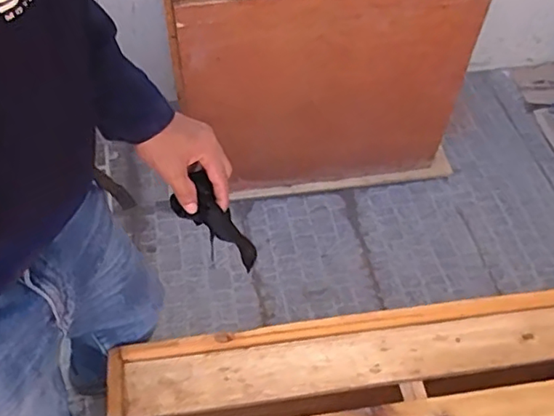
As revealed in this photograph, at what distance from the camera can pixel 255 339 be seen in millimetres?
937

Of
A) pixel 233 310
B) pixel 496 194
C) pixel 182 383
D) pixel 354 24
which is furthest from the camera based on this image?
pixel 496 194

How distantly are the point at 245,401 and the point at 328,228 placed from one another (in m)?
0.731

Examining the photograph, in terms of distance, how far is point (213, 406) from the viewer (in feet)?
2.901

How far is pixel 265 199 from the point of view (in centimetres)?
158.9

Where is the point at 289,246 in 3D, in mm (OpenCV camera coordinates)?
(33, 103, 1521)

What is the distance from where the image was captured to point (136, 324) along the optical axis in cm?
87.3

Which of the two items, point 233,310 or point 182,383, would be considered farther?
point 233,310

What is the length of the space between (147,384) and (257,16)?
0.734 meters

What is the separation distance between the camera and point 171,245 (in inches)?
59.41

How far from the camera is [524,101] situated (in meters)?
1.868

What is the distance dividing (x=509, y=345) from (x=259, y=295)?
63.6 centimetres

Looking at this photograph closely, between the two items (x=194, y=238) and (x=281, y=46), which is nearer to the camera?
(x=281, y=46)

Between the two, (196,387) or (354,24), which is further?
(354,24)

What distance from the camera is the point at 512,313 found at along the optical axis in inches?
38.40

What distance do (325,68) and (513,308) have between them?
2.194ft

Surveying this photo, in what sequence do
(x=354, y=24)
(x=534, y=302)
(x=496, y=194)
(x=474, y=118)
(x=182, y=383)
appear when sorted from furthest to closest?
(x=474, y=118)
(x=496, y=194)
(x=354, y=24)
(x=534, y=302)
(x=182, y=383)

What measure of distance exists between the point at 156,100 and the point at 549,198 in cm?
136.5

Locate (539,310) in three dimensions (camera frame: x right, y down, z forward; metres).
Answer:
(0.442, 0.173, 0.986)

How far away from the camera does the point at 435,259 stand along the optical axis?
4.909 ft

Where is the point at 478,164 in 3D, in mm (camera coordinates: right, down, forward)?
(590, -129, 1715)

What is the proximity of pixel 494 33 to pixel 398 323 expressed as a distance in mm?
1238

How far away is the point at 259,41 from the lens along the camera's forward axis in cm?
121.7
